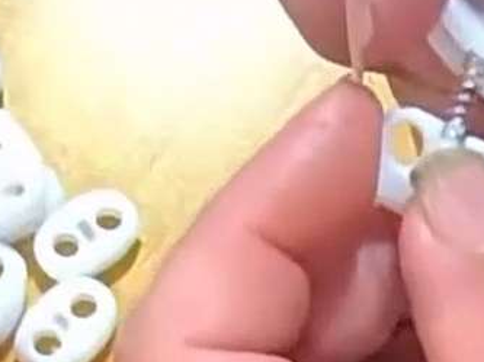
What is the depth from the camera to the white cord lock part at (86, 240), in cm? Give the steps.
Edge pixels: (34, 235), (139, 234)
Physical size across the view ≈ 2.1 cm
Size in the image = √((139 - 34)² + (235 - 234)²) = 105 px
Focal length ≈ 1080 px
Depth = focal length · physical size / size in the image = 1080 · 2.1 / 105 = 21.6 cm
